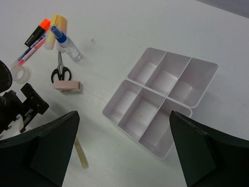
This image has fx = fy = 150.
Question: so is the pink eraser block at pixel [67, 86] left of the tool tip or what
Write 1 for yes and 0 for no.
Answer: 1

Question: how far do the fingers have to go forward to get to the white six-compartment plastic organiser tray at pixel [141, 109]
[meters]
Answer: 0.141m

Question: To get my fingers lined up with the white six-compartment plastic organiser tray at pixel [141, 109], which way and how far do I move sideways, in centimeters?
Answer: 4.6cm right

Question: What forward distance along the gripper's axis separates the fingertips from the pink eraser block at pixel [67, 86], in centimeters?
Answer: 18.7cm

